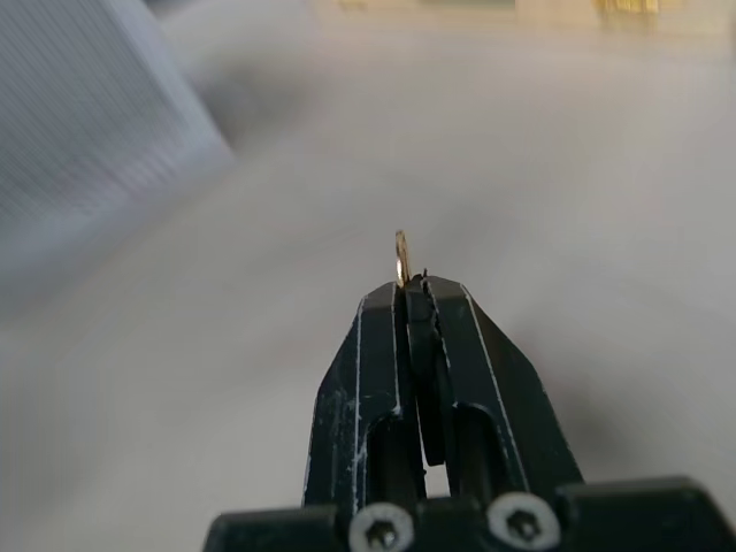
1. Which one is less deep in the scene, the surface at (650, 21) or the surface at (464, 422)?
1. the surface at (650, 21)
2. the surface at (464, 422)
2.
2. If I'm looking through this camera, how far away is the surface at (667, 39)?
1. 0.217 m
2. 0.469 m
1.
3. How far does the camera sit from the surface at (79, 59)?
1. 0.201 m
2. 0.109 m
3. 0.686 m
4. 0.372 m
1.
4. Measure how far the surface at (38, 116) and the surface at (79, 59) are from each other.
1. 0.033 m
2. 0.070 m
1.
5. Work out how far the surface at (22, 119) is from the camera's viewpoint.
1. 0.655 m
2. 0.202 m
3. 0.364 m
2.
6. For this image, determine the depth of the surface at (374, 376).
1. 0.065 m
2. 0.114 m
1.
